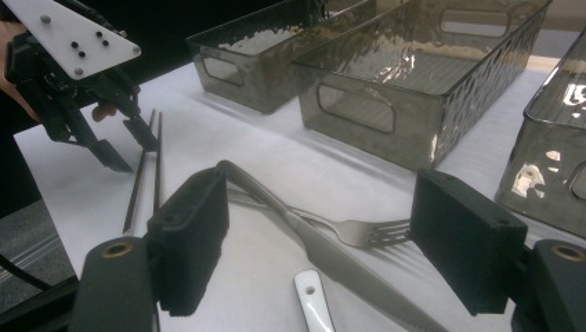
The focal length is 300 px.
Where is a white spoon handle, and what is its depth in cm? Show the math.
Pixel: (311, 305)
Edge pixels: (301, 306), (325, 299)
Size in pixels = √((325 − 301)² + (306 − 299)²) = 25 px
Actual size ≈ 1.5 cm
Depth = focal length × actual size / size in pixels = 300 × 1.5 / 25 = 18.0 cm
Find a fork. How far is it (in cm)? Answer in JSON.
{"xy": [360, 231], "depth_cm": 22.4}
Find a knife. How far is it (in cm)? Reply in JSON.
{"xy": [332, 255], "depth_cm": 21.2}
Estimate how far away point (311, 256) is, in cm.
21.5
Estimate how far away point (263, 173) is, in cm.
29.3
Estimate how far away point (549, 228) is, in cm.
20.2
